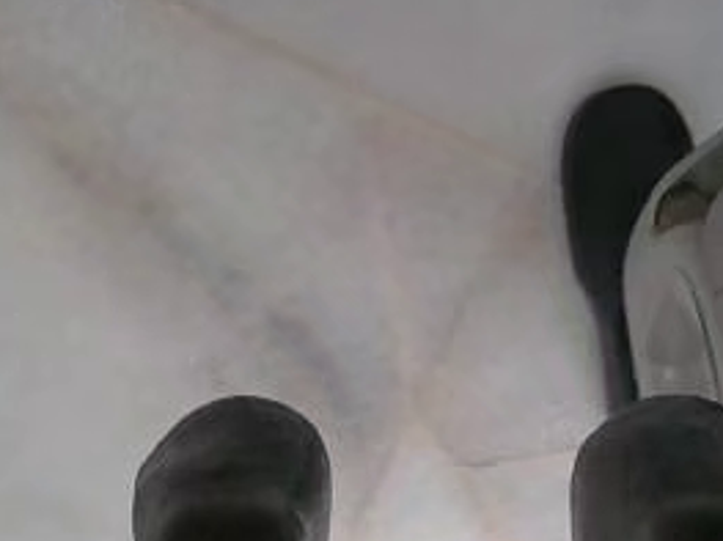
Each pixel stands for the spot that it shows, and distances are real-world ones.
Query: Find the distance between point (152, 470) and point (125, 212).
Result: about 19.8 inches
Query: how far between point (325, 361) and point (61, 509)
Result: about 6.7 inches
Query: Along the viewing direction, how far away is point (380, 289)?
Result: about 22.7 inches
Query: Where along the depth axis is point (125, 212), counting from the camera?
Result: about 22.8 inches
Query: Which is more close to camera, point (152, 470) or point (31, 215)?
Result: point (152, 470)
Query: Estimate depth: point (325, 361).
Result: about 23.0 inches
